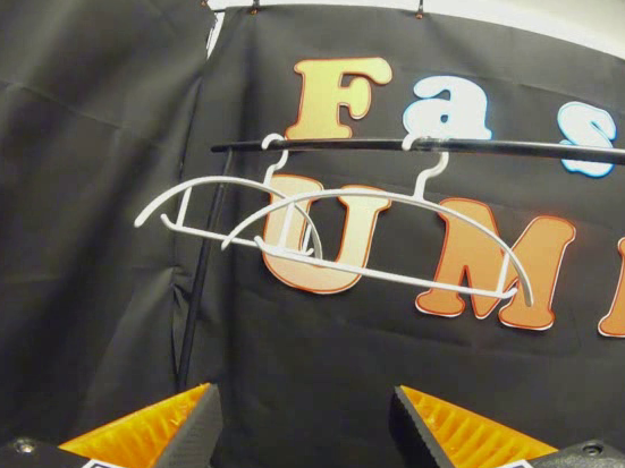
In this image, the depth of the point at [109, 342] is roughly 71.9 centimetres.
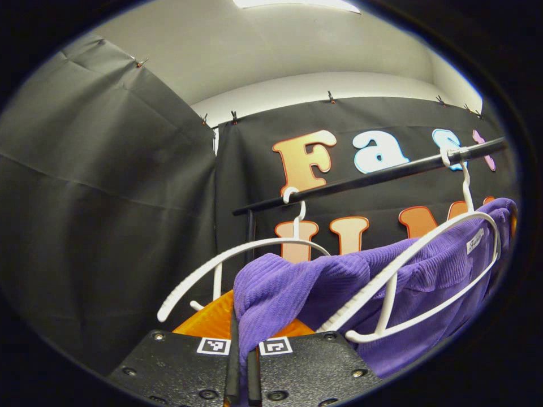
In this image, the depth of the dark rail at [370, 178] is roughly 19.9 centimetres.
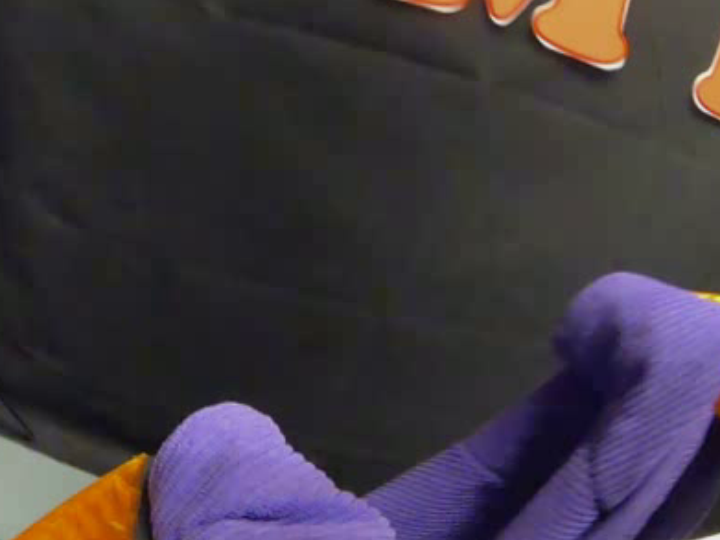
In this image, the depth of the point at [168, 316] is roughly 76.9 centimetres.
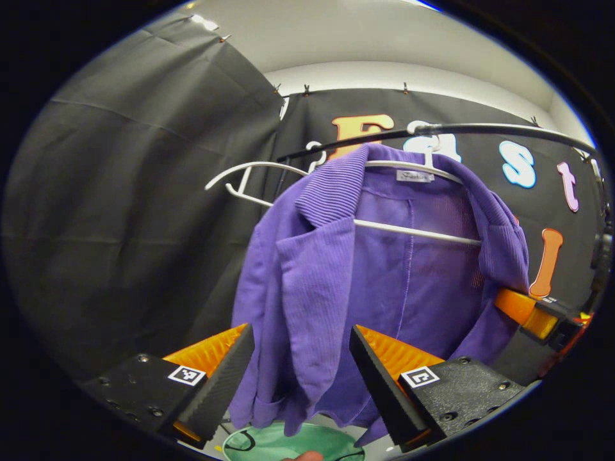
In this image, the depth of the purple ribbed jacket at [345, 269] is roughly 19.4 centimetres.
